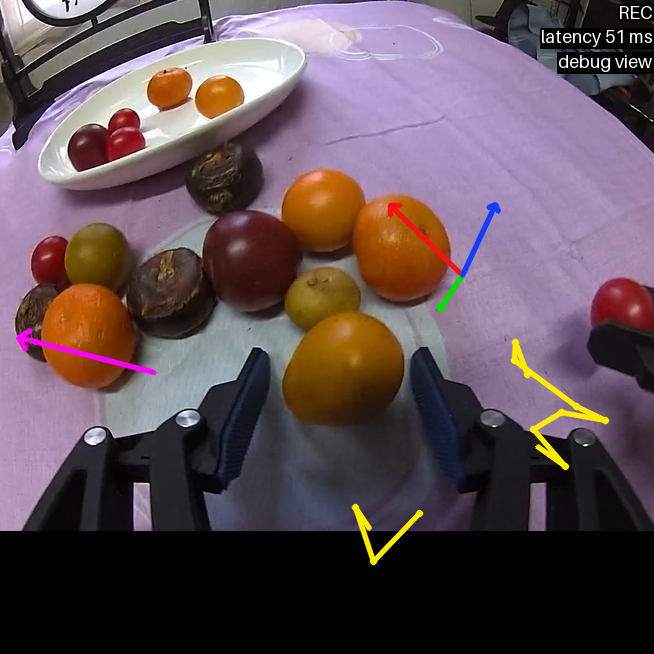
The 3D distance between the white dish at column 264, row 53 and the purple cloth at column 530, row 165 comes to 10.7 inches.
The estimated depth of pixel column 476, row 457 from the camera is 2.4 inches.
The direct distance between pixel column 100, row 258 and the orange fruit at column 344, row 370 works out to 5.0 inches.
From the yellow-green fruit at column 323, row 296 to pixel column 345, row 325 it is 0.8 inches.
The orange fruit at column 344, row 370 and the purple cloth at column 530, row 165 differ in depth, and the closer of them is the orange fruit.
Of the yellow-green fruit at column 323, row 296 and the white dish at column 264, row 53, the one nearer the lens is the yellow-green fruit.
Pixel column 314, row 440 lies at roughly 4.2 inches from the camera.
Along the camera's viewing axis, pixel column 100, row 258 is 5.1 inches out.
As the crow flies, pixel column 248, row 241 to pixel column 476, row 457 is 4.0 inches.
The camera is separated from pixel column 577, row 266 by 5.6 inches.
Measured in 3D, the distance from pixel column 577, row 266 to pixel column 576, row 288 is 0.6 inches.
